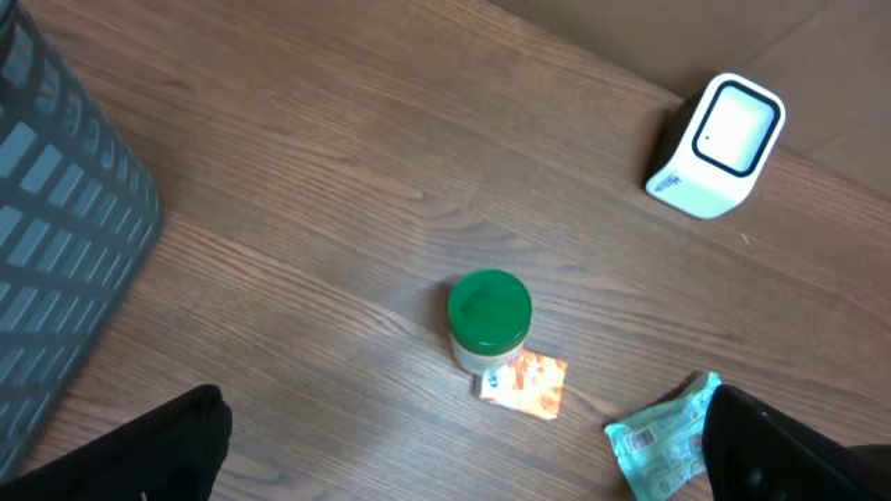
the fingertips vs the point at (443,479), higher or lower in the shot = higher
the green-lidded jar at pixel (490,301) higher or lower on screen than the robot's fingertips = higher
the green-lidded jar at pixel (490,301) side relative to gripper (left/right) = right
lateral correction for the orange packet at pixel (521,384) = right
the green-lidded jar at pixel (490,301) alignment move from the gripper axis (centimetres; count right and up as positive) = 3.4, -11.9
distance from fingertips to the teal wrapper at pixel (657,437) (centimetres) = 42.6
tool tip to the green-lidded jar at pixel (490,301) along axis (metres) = 0.231
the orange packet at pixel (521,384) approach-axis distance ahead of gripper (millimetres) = 240
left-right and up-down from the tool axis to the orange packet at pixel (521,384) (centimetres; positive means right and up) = 6.7, -21.3
